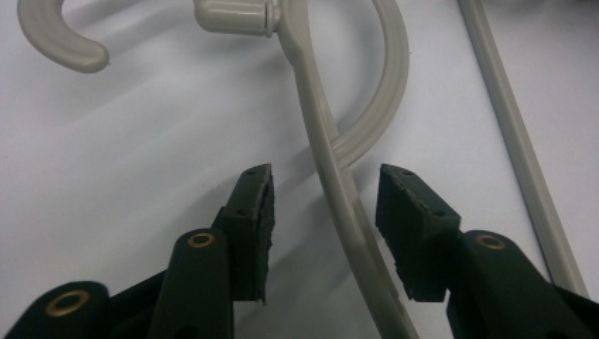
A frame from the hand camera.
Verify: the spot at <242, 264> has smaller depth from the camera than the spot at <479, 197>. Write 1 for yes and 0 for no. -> 1
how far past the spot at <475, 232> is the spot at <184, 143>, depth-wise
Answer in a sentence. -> Depth-wise, the spot at <184, 143> exceeds the spot at <475, 232> by 5.4 cm.
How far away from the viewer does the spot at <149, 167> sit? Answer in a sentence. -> The image puts the spot at <149, 167> at a depth of 11.7 cm.
